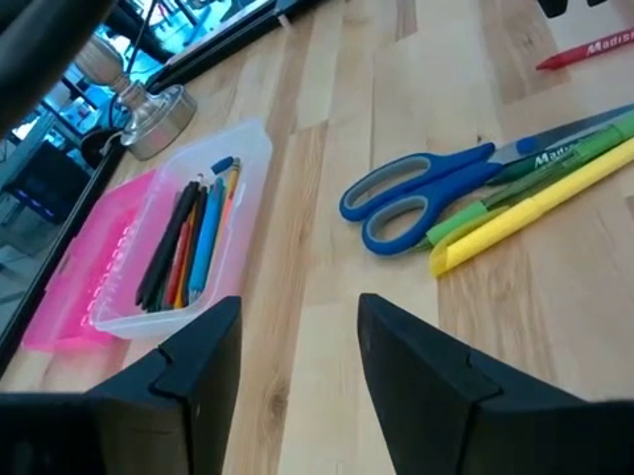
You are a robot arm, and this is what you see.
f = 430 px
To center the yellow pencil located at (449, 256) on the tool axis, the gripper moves 9.0cm right and 3.1cm down.
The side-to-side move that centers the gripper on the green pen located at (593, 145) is 16.0cm right.
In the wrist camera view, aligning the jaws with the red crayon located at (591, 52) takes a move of 19.3cm right and 7.7cm up.
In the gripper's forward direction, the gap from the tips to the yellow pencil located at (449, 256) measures 11.7cm.
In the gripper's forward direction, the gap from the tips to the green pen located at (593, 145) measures 12.7cm.
